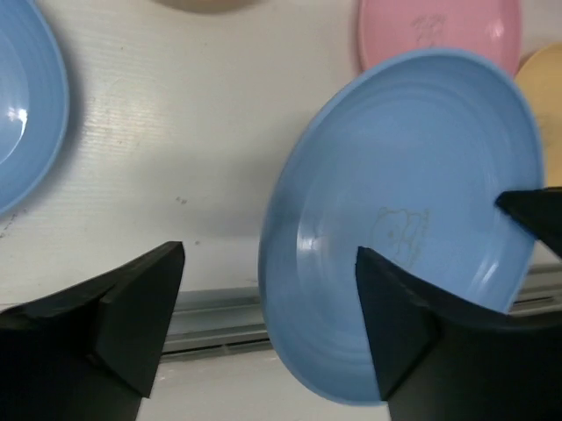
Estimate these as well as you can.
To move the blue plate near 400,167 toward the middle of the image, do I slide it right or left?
left
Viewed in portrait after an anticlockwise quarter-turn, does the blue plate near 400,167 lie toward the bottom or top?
top
